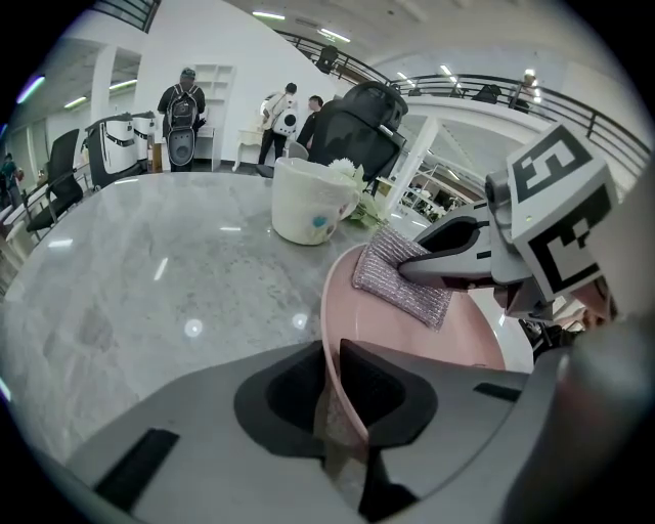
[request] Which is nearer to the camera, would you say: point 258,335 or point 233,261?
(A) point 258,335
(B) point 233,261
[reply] A
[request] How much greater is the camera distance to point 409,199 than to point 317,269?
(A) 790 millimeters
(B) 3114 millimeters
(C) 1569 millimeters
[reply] B
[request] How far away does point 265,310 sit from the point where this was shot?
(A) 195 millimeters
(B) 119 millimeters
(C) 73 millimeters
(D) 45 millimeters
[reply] B
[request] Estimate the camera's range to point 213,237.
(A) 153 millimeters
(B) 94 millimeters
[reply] A
